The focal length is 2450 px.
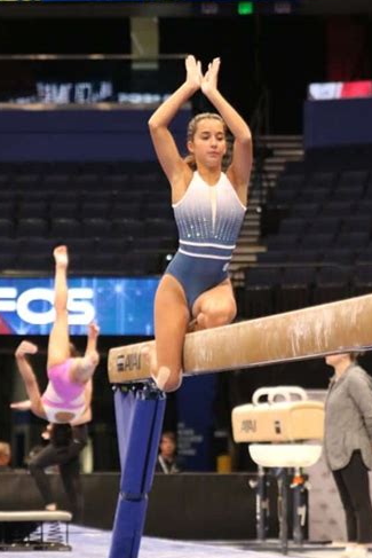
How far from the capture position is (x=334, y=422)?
14075mm

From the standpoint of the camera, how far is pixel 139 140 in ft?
112

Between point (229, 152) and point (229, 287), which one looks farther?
point (229, 152)

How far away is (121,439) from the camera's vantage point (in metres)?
10.0

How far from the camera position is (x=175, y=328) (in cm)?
924

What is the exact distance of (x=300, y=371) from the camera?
26185 millimetres

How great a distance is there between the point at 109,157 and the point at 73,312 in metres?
7.25

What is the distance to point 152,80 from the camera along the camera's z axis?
32296 millimetres

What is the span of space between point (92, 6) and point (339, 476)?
24.1 metres

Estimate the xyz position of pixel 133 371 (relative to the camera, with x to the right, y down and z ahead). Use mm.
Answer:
(-206, 363, 9606)

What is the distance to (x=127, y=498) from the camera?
9.81 meters

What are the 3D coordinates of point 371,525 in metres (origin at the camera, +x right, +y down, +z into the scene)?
(1.04, 1.38, 13.75)

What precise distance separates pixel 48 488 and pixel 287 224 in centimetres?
1353

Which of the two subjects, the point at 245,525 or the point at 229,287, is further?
the point at 245,525

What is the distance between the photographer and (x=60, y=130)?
34388 millimetres

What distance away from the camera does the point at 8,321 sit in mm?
27537

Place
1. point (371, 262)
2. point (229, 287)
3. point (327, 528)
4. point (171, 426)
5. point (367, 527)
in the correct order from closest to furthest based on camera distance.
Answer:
point (229, 287)
point (367, 527)
point (327, 528)
point (371, 262)
point (171, 426)

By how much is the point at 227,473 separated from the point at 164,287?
1419cm

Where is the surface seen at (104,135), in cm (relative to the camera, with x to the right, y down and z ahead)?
(-113, -200, 3427)

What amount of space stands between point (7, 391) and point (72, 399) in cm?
1549

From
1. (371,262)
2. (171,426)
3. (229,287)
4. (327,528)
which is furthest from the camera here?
(171,426)

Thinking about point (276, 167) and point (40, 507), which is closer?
point (40, 507)

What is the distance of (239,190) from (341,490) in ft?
16.9
